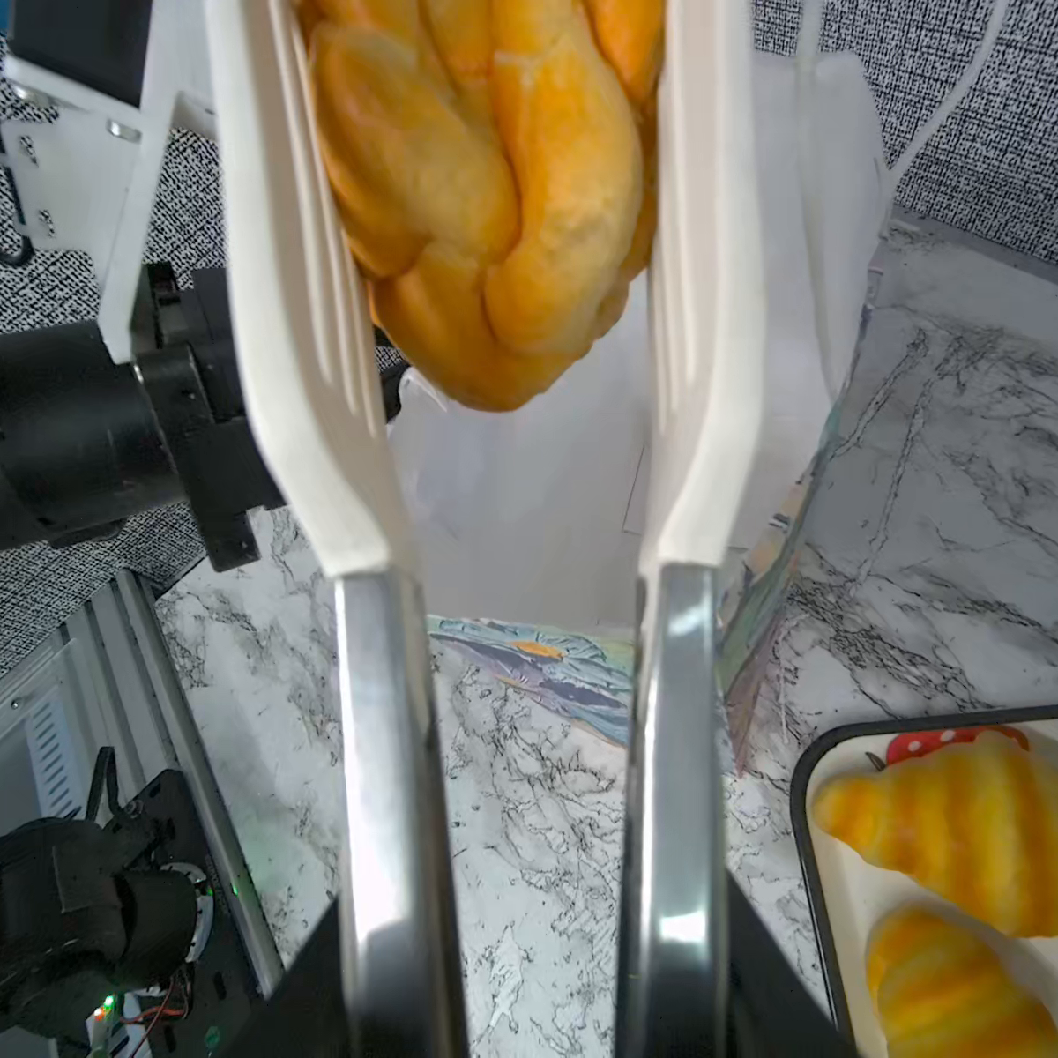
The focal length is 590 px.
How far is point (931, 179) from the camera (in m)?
0.503
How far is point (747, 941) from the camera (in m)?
0.069
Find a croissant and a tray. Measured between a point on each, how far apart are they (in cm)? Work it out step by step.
Croissant: pixel (1015, 839), depth ≈ 27.0 cm
Tray: pixel (856, 890), depth ≈ 31.3 cm
Gap in the image plane ≈ 6.9 cm
Depth gap = 31.3 - 27.0 = 4.3 cm
Distance = sqrt(gap in the image plane^2 + depth gap^2) = sqrt(6.9^2 + 4.3^2) = 8.1 cm
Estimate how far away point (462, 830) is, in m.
0.389
